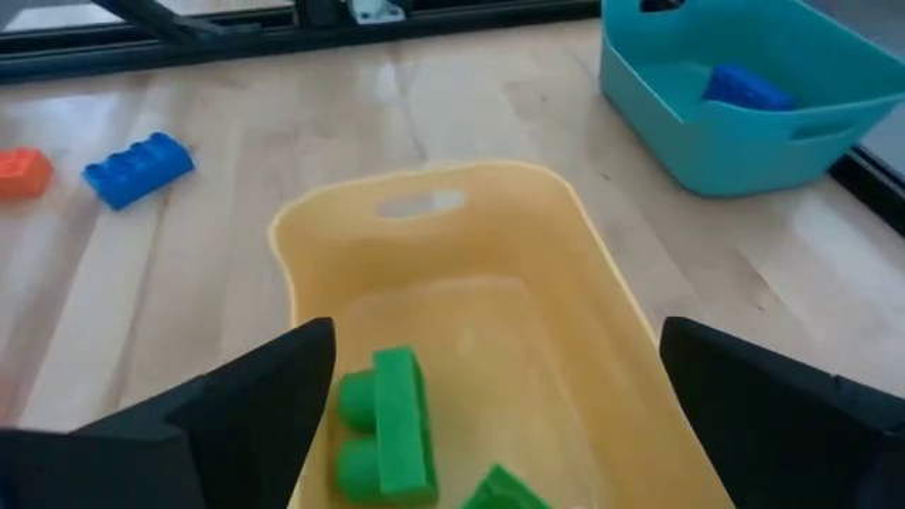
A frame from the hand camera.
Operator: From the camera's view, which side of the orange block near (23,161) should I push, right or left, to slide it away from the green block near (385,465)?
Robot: right
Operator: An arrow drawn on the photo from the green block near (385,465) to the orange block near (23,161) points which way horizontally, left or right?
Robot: left
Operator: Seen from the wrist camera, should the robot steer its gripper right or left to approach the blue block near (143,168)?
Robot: left
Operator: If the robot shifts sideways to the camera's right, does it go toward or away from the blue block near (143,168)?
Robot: away from
